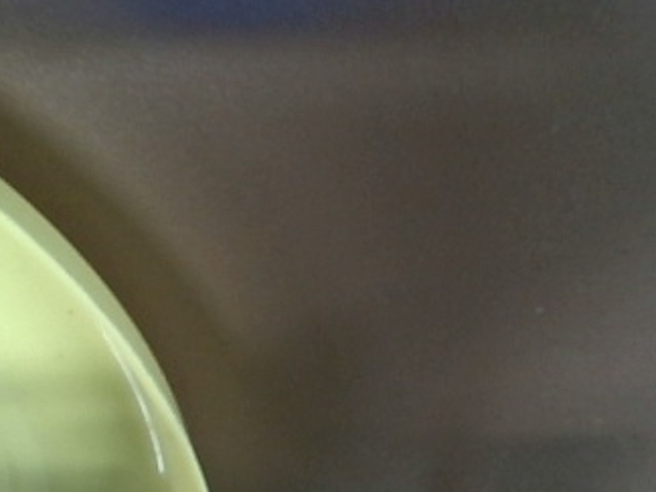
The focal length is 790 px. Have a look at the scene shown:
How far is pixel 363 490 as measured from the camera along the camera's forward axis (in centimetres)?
15.0

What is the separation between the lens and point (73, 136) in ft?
0.39

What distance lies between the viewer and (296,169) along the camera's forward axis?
12.1 cm

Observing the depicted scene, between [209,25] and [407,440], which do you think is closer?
[209,25]

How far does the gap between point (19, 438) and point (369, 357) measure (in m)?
0.07

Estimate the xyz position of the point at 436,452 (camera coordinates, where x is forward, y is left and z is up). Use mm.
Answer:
(145, -20, -39)

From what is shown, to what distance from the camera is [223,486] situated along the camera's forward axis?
5.89 inches

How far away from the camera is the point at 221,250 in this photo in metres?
0.13

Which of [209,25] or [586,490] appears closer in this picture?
[209,25]

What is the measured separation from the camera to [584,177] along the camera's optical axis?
0.396 feet

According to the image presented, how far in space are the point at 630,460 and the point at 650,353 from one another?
2.5 cm

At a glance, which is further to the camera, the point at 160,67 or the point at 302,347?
the point at 302,347

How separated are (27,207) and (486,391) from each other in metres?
0.08

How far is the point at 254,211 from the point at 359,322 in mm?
26

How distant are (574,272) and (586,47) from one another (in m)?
0.04

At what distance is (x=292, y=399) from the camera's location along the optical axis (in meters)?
0.14

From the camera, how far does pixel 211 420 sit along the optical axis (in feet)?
0.47

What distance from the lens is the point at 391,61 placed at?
0.372ft

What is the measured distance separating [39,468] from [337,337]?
63mm

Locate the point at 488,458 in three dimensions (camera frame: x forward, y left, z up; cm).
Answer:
(14.5, -3.1, -4.0)

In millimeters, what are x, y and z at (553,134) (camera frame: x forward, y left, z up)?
(118, -33, 16)
